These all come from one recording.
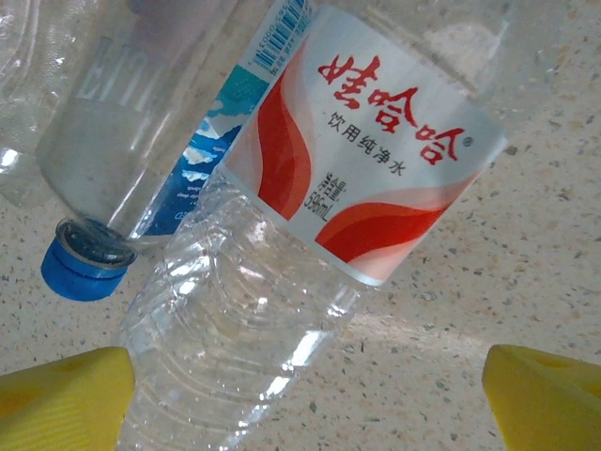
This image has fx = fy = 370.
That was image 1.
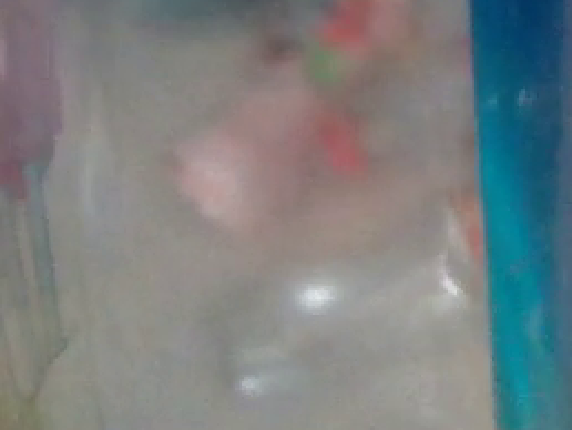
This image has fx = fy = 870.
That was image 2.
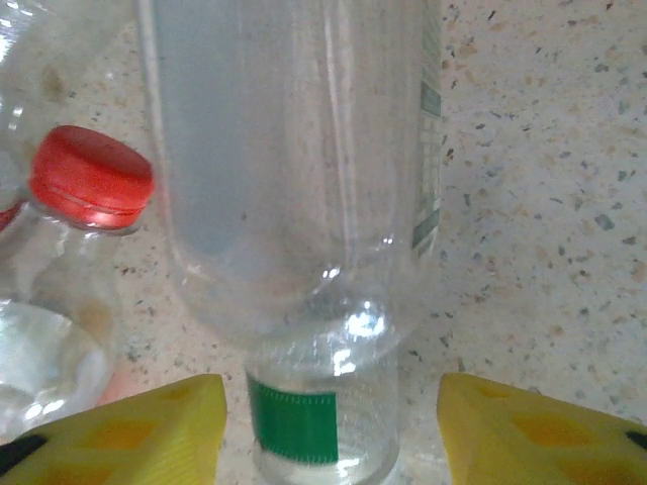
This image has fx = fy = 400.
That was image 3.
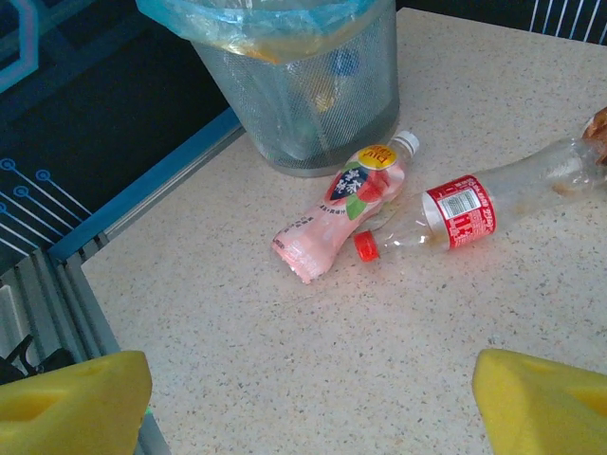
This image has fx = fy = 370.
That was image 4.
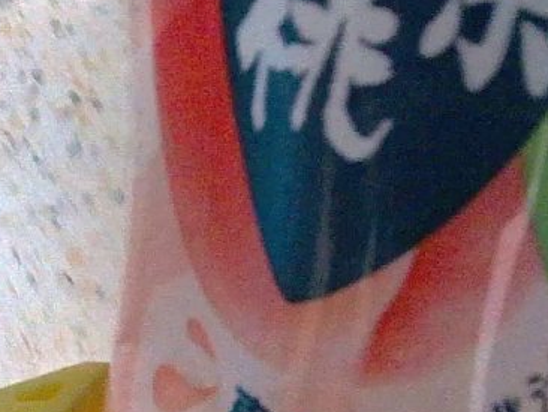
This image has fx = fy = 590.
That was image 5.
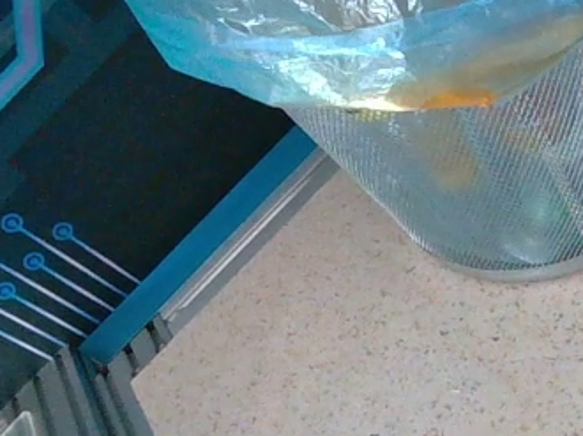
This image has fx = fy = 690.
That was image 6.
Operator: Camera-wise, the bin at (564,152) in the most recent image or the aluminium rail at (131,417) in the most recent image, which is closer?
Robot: The bin.
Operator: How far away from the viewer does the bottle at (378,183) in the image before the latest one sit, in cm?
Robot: 4.8cm.
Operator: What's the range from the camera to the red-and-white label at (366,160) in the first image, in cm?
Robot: 8.3cm.
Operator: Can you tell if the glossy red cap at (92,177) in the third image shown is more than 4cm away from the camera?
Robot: Yes.
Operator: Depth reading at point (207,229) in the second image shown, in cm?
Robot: 6.1cm.
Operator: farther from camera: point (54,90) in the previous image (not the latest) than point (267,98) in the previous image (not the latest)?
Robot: Yes.
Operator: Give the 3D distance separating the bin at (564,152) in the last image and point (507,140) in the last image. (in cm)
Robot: 3.5cm.
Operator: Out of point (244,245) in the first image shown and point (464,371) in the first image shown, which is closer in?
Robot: Point (244,245) in the first image shown.
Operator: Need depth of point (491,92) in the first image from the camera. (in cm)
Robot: 12.9cm.
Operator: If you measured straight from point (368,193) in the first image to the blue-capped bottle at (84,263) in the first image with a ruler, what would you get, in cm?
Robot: 11.3cm.
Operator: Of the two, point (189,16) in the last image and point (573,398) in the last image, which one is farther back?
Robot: Point (573,398) in the last image.
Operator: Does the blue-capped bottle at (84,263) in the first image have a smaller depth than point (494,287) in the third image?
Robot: No.
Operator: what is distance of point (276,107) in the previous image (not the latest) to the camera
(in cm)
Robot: 4.9cm.
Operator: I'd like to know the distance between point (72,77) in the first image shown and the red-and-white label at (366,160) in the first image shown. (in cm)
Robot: 15.8cm.
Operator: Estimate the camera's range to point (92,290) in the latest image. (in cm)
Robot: 65.6cm.
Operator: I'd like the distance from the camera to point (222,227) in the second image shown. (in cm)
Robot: 6.1cm.
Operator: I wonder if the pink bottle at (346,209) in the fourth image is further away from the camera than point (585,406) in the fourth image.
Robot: Yes.
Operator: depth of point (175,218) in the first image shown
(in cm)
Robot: 12.3cm.
